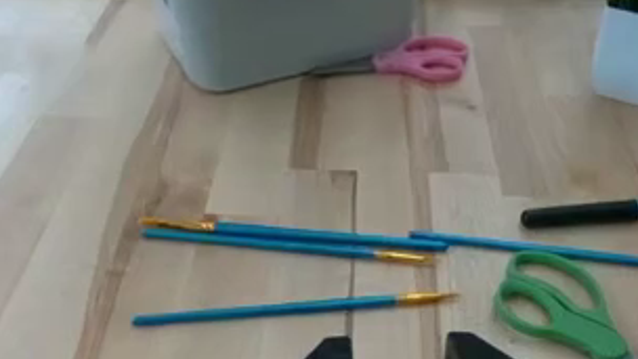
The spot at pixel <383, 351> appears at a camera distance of 32 cm.
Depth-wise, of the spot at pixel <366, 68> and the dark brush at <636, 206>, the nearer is the dark brush at <636, 206>.
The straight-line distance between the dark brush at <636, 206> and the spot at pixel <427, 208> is 12 cm.
